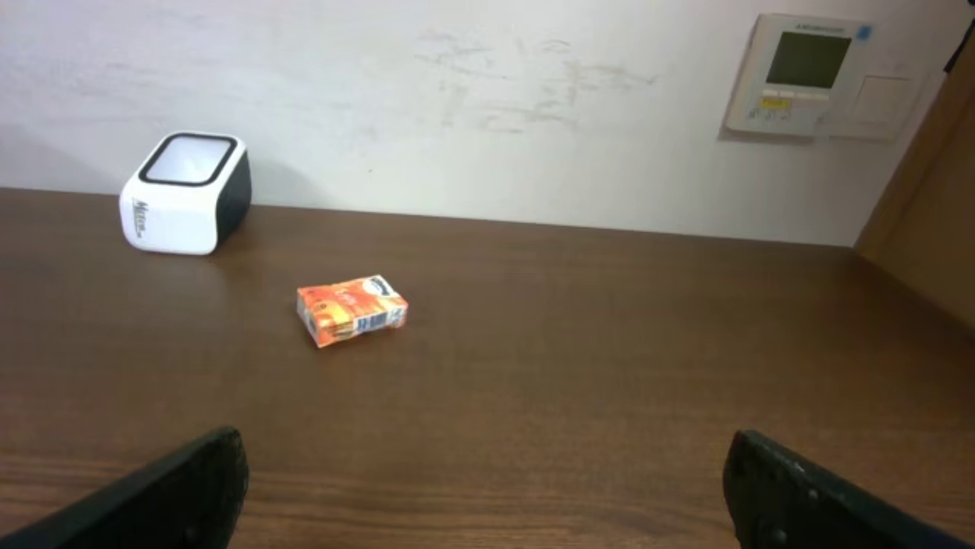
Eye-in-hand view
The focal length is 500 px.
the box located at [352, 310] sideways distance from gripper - Left: 0.104 metres
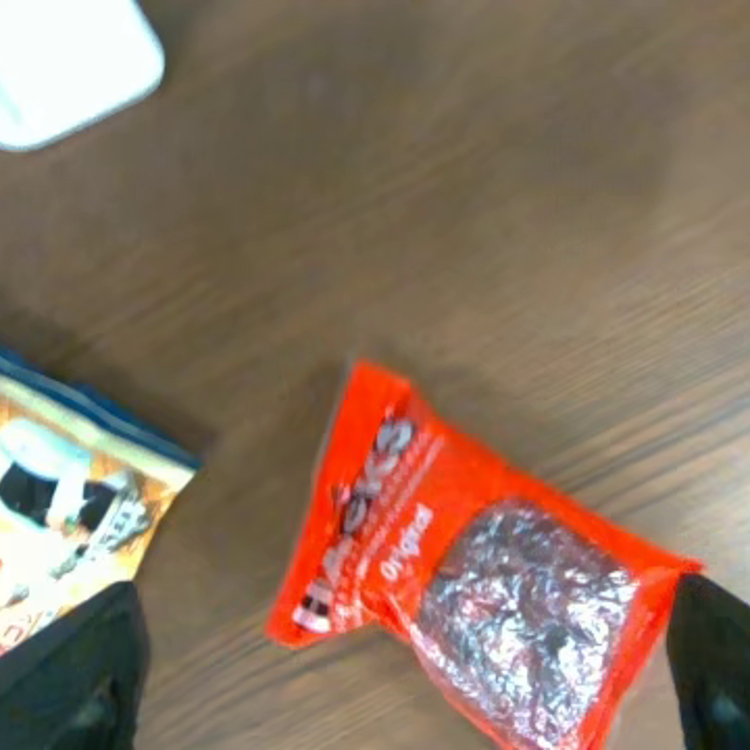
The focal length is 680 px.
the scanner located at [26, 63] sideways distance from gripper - Left: 0.162 metres
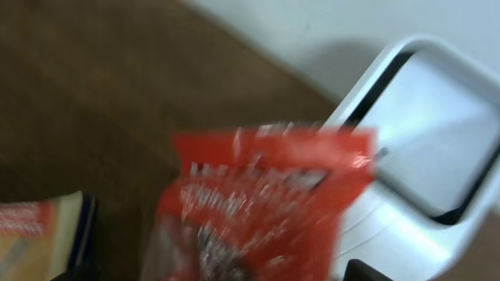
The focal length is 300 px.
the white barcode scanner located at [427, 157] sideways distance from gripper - Right: 0.107 metres
